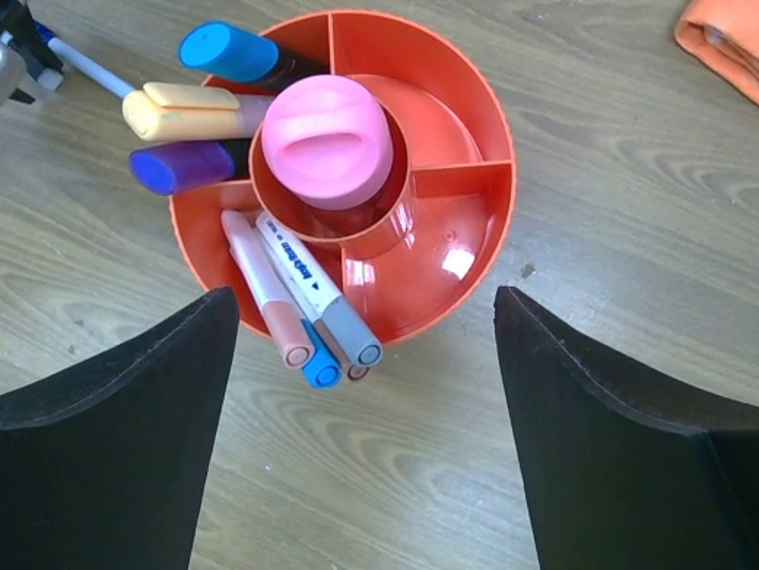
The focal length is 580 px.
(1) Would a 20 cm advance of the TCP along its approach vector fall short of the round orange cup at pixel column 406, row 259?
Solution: No
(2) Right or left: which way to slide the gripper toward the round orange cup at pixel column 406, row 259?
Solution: right
